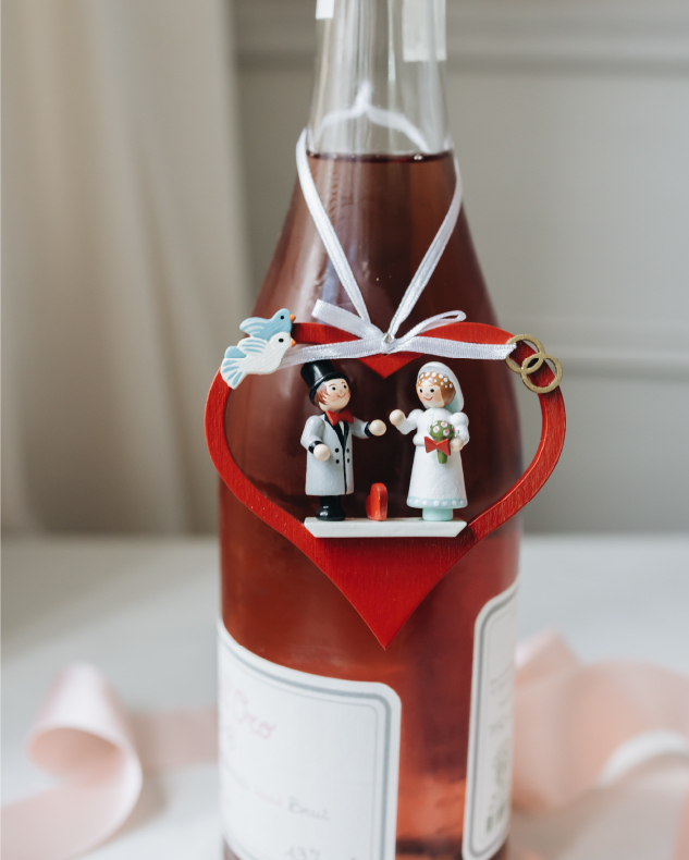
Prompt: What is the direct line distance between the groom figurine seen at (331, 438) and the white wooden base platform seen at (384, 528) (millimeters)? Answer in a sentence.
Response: My estimate is 29 millimetres.

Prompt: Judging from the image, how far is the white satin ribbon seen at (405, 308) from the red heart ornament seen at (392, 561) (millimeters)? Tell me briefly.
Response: About 72 millimetres.

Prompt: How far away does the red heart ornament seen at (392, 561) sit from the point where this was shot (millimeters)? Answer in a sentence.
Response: Its depth is about 379 millimetres.

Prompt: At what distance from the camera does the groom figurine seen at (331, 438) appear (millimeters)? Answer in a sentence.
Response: The camera is 370 millimetres from the groom figurine seen at (331, 438).

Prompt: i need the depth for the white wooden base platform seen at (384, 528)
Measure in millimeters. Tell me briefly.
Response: Close to 364 millimetres.

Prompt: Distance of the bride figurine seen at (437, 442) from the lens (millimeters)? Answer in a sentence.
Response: Its depth is about 365 millimetres.

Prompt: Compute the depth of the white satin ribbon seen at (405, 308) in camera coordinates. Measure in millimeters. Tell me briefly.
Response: Depth: 390 millimetres.

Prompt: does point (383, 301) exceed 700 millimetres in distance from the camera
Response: No.

